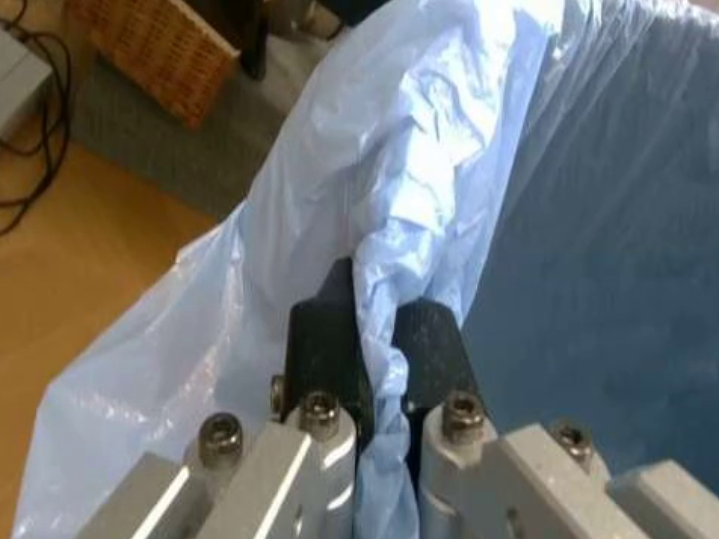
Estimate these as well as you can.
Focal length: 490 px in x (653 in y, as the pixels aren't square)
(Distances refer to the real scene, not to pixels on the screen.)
The direct distance between the spot at pixel (280, 14) and the spot at pixel (85, 50) works out to 42.2 cm.
Relative to the camera, the spot at pixel (280, 14) sits at a depth of 106.9 cm.
Of the spot at pixel (86, 293) and the spot at pixel (166, 204), nearest the camera position is the spot at pixel (86, 293).
From where the picture was taken, the spot at pixel (139, 218) is about 92.5 cm away.
The spot at pixel (154, 219) is at a depth of 94.4 cm.
